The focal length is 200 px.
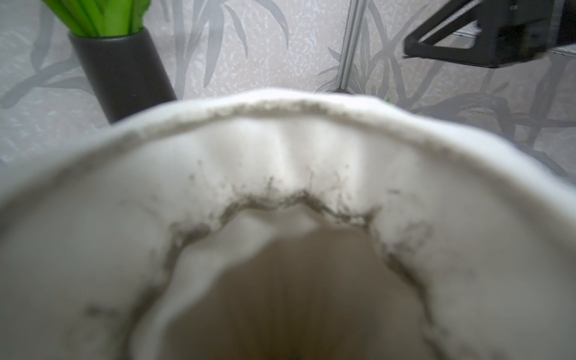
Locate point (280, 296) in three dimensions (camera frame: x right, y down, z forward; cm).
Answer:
(-0.3, 4.6, 8.6)

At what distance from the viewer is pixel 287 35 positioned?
1.657 feet

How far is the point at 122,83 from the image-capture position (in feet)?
0.696

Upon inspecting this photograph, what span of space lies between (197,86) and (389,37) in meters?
0.533

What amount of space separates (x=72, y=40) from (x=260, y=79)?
1.221 ft

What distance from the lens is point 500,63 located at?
173 millimetres

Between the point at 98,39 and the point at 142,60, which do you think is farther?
the point at 142,60

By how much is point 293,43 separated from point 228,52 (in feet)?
0.617

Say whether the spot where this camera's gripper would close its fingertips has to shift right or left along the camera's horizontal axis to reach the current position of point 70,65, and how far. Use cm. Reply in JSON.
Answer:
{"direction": "left", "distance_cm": 31.8}

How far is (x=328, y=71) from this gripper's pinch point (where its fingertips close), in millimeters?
701

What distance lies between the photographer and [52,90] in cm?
29.7

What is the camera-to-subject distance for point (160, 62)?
0.796 ft

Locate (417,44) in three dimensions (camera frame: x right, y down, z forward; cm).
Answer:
(13.6, -13.1, 21.0)

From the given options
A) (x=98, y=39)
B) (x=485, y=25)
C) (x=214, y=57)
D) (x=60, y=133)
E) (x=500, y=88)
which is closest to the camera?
(x=485, y=25)

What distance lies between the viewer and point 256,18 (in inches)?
17.18

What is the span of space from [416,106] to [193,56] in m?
0.593

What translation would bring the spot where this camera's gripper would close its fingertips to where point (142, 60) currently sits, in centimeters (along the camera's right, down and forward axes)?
(-15.4, -17.0, 12.2)

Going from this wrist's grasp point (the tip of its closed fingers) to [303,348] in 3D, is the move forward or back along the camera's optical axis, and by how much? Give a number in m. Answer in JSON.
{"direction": "back", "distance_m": 0.035}

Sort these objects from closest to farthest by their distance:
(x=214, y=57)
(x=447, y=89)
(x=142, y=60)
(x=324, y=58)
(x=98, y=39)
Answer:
(x=98, y=39), (x=142, y=60), (x=214, y=57), (x=447, y=89), (x=324, y=58)

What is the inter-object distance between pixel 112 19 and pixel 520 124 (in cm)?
72.8

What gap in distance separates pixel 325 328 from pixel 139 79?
274mm

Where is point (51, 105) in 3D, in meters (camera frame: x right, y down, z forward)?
(-0.356, -0.104, 0.304)

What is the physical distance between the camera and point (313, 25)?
53.8 centimetres

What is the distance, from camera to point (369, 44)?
0.611 meters

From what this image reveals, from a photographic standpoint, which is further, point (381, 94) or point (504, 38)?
point (381, 94)

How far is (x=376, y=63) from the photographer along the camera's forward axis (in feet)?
2.028

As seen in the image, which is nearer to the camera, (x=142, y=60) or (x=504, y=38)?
(x=504, y=38)
